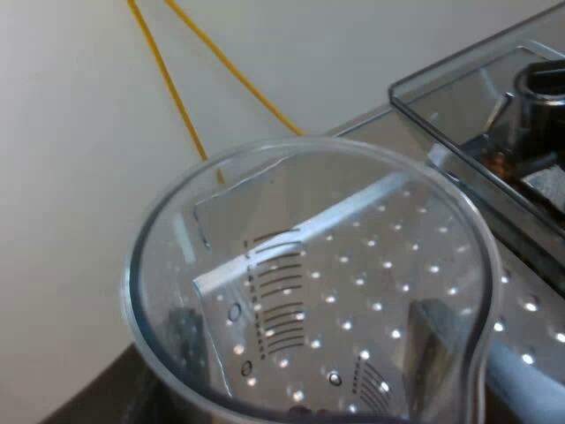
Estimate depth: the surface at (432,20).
Depth: 106.8 centimetres.
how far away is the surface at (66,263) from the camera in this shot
104.0 centimetres.
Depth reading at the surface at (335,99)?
I'd say 106.4 centimetres.
